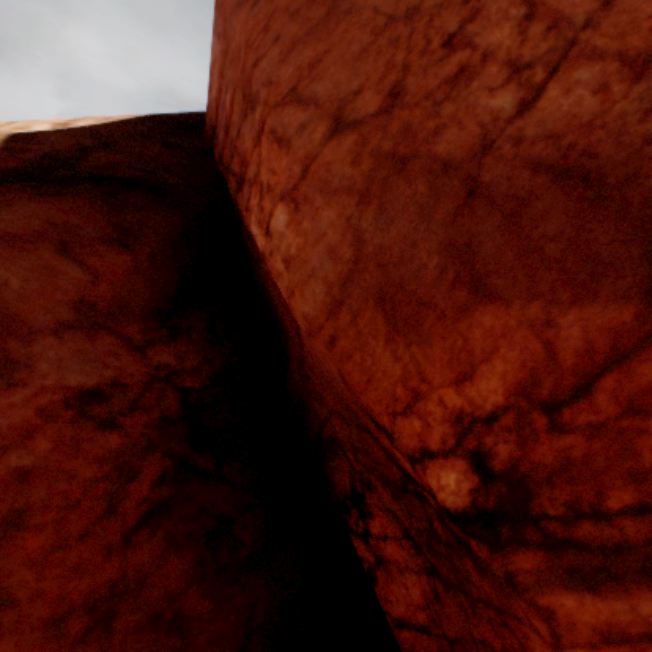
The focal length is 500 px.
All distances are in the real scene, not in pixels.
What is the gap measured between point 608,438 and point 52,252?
5.40 metres

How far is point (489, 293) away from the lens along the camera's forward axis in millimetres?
3603

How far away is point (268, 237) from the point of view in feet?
17.1

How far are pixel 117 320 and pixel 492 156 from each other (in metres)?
4.28

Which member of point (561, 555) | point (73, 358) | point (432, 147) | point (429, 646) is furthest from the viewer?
point (429, 646)

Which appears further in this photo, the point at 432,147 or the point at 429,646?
the point at 429,646

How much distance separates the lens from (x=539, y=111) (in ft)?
11.5

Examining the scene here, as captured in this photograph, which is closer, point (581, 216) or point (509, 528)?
point (581, 216)

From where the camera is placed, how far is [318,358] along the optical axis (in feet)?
18.5

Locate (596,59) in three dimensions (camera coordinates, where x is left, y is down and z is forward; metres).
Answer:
(-1.94, -1.92, 3.30)

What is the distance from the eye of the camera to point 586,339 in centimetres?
313

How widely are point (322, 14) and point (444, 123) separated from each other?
6.46 ft

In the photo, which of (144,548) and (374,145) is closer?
(374,145)

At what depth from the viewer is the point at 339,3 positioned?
4927 mm

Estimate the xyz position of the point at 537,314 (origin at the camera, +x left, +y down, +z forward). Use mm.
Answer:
(-1496, -86, 3356)

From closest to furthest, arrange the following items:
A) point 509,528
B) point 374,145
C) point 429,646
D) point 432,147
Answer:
1. point 509,528
2. point 432,147
3. point 374,145
4. point 429,646

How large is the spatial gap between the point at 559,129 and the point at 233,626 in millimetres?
6197

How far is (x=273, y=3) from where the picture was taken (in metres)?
5.69

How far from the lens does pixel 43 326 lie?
17.0 feet

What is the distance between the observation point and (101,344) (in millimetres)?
5578

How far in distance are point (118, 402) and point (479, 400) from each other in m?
3.74

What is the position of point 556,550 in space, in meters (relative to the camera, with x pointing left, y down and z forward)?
(-1.67, 1.61, 3.47)

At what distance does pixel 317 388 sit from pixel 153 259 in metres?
2.46
